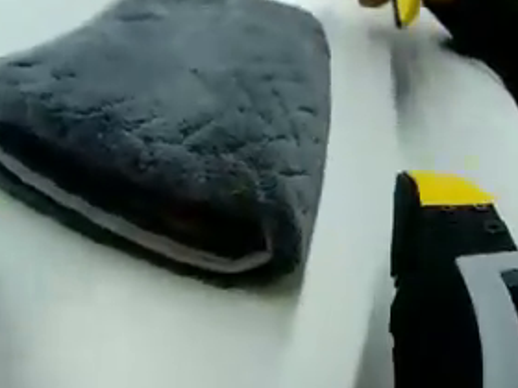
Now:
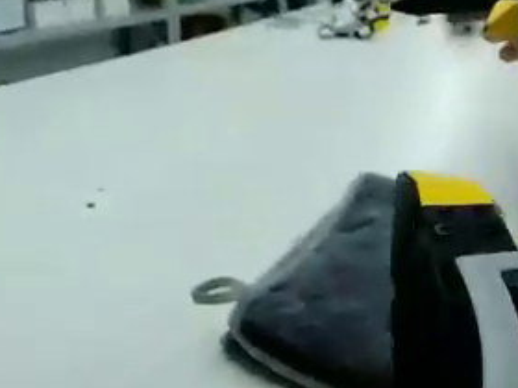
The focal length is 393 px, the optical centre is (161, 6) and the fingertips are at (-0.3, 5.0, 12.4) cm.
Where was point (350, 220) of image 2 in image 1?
[127, 11]
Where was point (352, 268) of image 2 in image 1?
[122, 50]
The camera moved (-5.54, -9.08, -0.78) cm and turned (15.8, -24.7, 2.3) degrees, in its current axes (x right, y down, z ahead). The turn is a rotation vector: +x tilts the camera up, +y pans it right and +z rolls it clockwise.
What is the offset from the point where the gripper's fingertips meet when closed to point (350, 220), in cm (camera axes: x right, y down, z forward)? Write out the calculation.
Match in image 1: (127, 11)
Lens distortion: too large to triangulate
Depth ≈ 23.7 cm
Right of the camera ≈ 14.2 cm
Down from the camera ≈ 16.1 cm
From the fingertips = (right, down, depth) - fingertips = (14.2, 16.1, 23.7) - (-0.3, 5.0, 12.4) = (14.5, 11.1, 11.3) cm
Between the fingers? no
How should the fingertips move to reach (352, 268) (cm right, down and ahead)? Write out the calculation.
Match in image 1: (122, 50)
Lens distortion: too large to triangulate
Depth ≈ 18.3 cm
Right of the camera ≈ 12.0 cm
Down from the camera ≈ 16.5 cm
From the fingertips = (right, down, depth) - fingertips = (12.0, 16.5, 18.3) - (-0.3, 5.0, 12.4) = (12.3, 11.5, 5.9) cm
Between the fingers? no
